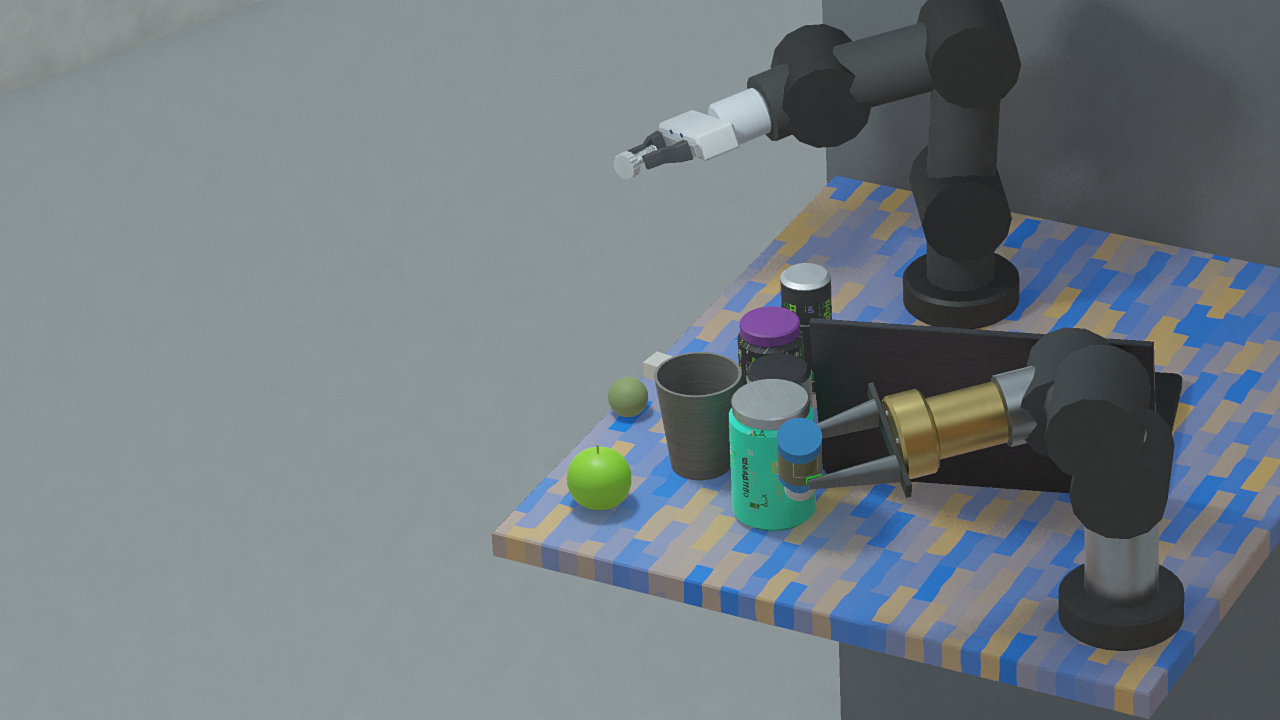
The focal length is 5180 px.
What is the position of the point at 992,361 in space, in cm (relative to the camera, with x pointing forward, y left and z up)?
(515.5, -35.1, -0.1)

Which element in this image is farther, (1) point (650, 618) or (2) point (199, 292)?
(2) point (199, 292)

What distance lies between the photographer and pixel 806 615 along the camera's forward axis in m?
5.111

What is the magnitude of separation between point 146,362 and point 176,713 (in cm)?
88.7

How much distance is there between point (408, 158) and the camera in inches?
309.25

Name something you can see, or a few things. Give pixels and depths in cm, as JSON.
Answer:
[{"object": "bottle", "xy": [798, 456], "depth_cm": 499.0}, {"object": "cup", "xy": [697, 411], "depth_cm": 526.6}]

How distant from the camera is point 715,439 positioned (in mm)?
5293

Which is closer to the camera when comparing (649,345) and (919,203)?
(919,203)

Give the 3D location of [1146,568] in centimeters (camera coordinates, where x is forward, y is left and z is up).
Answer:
(501.0, -49.0, -20.2)

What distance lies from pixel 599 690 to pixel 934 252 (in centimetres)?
124.4

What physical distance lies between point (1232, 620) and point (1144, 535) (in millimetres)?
947

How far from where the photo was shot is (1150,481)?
492.7 centimetres

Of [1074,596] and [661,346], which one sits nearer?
[1074,596]

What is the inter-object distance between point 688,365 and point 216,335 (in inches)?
86.27

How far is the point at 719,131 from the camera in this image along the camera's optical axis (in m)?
5.440

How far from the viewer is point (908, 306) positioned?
5.585 m

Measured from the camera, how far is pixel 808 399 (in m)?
5.192

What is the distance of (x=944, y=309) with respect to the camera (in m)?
5.546
